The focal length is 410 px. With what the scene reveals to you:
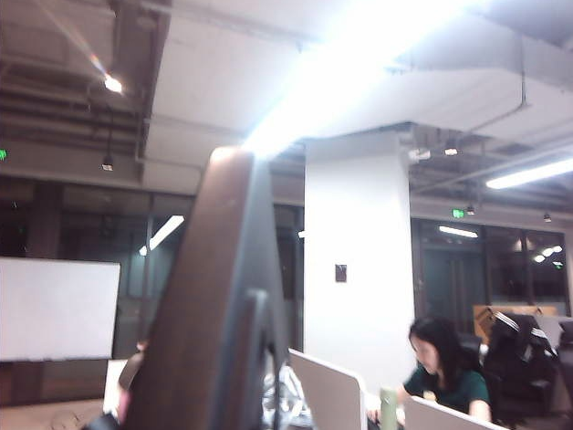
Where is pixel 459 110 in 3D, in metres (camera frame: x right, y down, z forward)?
(1.600, -0.963, 3.824)

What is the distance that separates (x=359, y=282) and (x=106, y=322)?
247.9 cm

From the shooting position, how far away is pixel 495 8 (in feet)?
8.889

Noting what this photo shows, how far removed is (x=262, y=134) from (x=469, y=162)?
2.818 m

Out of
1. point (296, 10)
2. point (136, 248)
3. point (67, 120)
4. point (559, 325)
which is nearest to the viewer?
point (296, 10)

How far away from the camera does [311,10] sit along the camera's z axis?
2.527 m

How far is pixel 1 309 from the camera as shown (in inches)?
142.68

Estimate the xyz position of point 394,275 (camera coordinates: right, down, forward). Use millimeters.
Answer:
(1080, 602, 4131)

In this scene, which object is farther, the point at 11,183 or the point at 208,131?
the point at 11,183

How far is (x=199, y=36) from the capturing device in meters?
2.767

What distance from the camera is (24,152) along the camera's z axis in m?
4.596

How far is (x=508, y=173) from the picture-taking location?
525.9cm

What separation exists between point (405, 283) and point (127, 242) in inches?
123.05

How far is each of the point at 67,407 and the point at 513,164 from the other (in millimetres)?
5705

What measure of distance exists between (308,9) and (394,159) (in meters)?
2.293

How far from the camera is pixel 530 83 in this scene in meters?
3.351

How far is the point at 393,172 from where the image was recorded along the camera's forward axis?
4.434m

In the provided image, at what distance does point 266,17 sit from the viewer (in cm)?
258.6

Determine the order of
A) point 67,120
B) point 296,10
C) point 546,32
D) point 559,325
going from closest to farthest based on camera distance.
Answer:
point 296,10 → point 546,32 → point 559,325 → point 67,120

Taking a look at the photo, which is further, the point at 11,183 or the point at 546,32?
the point at 11,183

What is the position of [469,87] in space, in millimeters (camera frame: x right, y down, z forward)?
(1515, -1058, 3421)

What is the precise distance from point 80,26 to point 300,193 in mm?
3343

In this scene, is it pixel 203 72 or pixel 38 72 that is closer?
pixel 203 72
